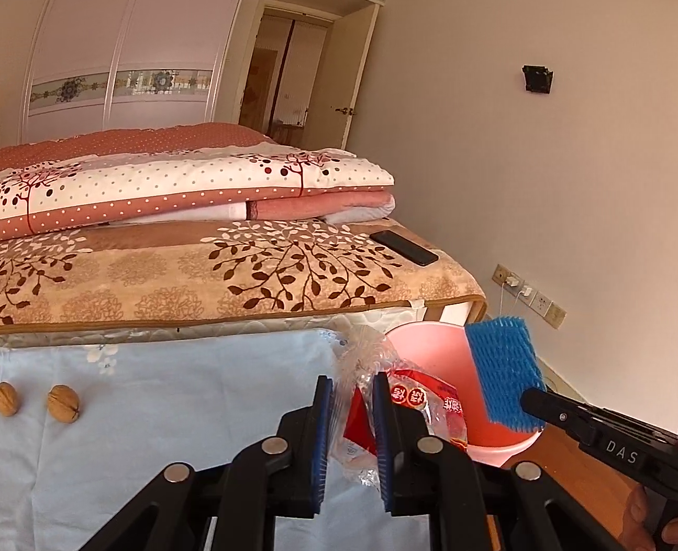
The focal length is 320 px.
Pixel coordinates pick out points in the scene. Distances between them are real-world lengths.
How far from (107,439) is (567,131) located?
163.1cm

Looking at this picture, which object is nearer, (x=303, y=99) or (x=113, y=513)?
(x=113, y=513)

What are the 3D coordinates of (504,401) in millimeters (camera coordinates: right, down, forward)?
(122, 91, 202)

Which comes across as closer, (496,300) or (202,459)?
(202,459)

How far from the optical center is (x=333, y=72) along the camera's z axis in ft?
8.77

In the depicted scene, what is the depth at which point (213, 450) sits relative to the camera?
0.768ft

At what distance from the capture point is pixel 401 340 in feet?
1.31

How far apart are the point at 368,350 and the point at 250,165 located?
1.895ft

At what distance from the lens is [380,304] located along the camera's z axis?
56.4cm

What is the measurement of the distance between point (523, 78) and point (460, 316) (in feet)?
4.30

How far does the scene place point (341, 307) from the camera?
20.79 inches

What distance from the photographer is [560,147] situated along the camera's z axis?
106.9cm

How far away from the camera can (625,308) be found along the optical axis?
33.80 inches

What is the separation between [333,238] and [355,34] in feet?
8.69

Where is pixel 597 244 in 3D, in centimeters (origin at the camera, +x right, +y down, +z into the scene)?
(101.5, -14.6, 96.9)

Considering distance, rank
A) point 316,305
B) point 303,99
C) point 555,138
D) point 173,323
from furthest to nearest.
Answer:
point 303,99, point 555,138, point 316,305, point 173,323

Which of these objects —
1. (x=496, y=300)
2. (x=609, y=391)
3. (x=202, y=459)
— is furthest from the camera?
(x=496, y=300)

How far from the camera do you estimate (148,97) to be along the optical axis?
186.9cm

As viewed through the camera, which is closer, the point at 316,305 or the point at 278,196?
the point at 316,305

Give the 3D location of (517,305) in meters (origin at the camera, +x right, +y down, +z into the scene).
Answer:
(0.821, 0.127, 1.326)

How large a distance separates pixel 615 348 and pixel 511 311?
1.799 ft

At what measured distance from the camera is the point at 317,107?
301.2 cm

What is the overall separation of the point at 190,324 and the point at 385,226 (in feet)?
1.79
